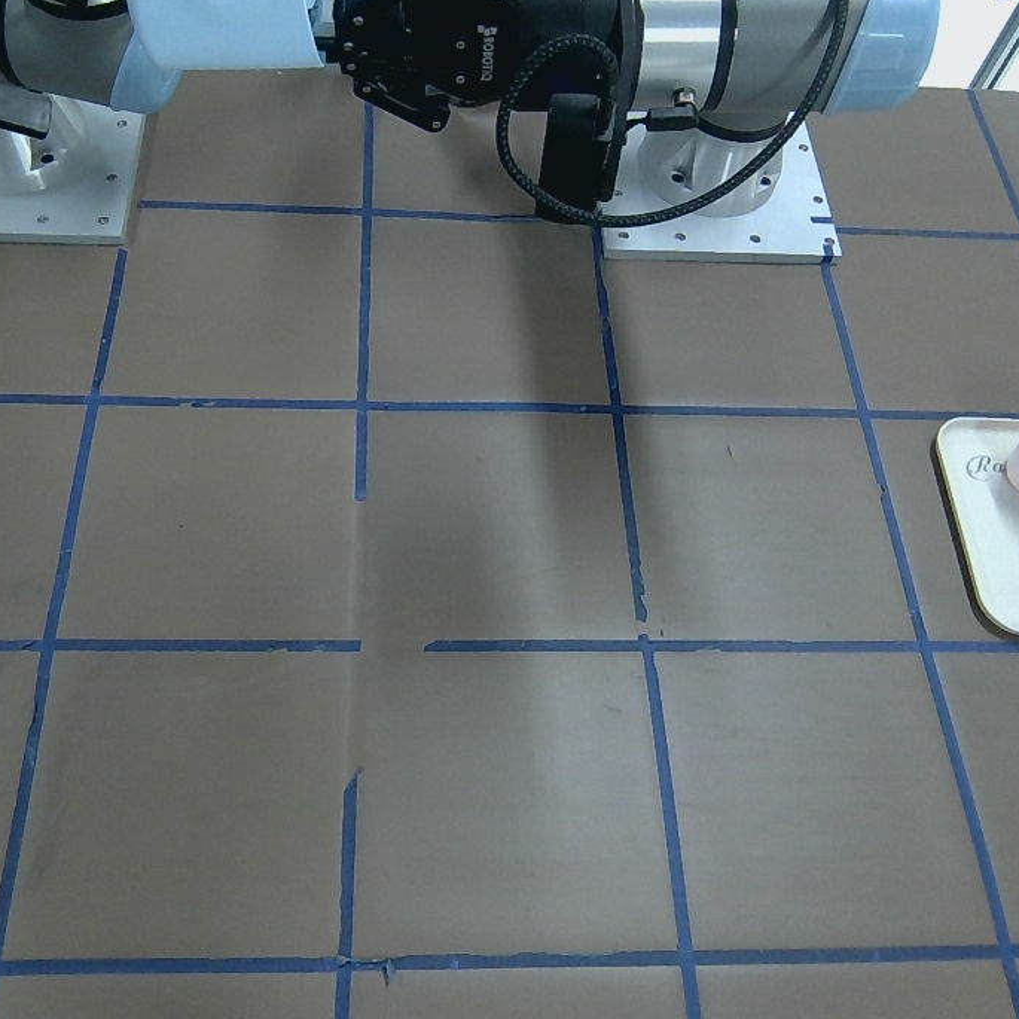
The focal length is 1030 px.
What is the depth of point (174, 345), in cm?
99.4
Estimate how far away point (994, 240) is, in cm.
110.3
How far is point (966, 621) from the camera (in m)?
0.887
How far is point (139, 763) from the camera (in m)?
0.798
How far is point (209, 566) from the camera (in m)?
0.882
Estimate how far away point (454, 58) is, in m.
0.548
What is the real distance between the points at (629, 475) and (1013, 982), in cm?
48.4
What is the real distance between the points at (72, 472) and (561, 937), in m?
0.563
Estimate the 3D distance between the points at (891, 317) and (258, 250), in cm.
64.7
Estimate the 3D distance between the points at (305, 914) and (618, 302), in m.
0.642
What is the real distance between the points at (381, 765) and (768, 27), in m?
0.570
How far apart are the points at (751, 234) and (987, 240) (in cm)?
25.7
